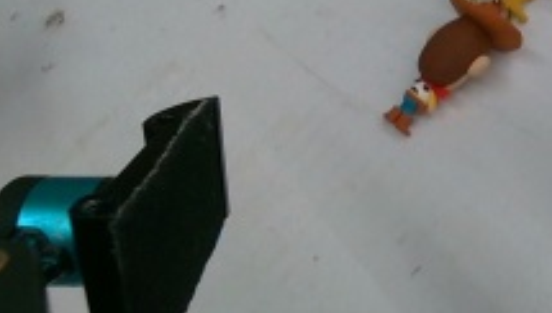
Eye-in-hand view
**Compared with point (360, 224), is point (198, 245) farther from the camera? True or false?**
false

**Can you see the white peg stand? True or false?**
false

